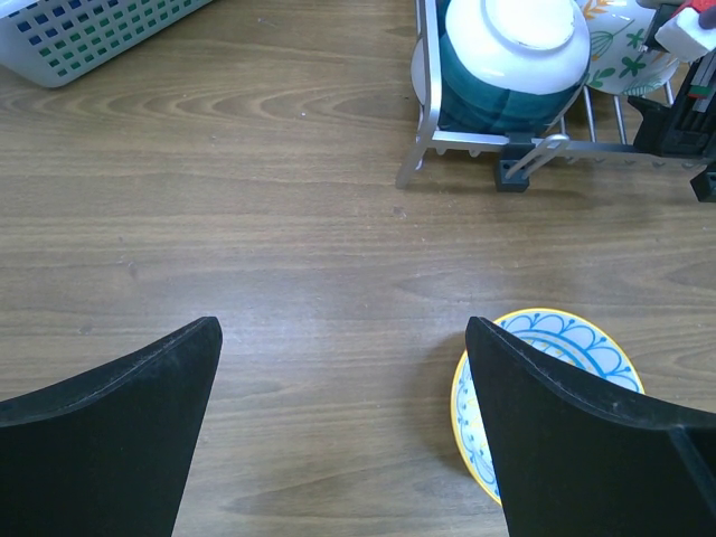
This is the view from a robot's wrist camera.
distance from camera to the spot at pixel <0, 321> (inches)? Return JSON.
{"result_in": 11.2}
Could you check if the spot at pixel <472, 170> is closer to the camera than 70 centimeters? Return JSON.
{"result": true}
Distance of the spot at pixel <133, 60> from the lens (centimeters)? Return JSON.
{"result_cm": 33.8}
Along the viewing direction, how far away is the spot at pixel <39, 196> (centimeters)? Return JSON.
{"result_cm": 30.6}
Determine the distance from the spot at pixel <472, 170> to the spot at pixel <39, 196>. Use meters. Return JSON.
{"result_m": 0.319}
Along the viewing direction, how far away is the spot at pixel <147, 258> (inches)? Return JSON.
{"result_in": 11.9}
